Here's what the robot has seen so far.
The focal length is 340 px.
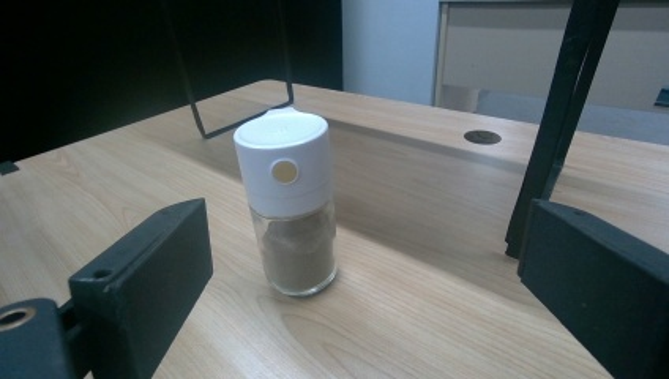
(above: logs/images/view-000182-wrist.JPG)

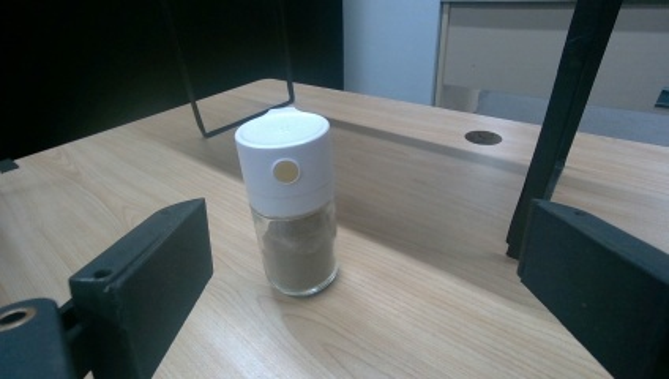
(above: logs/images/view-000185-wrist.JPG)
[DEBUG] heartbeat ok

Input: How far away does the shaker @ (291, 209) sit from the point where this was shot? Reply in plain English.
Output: It's 26.5 centimeters away.
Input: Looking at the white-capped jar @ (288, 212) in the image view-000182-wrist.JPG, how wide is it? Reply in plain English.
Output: I'd estimate 6.6 centimeters.
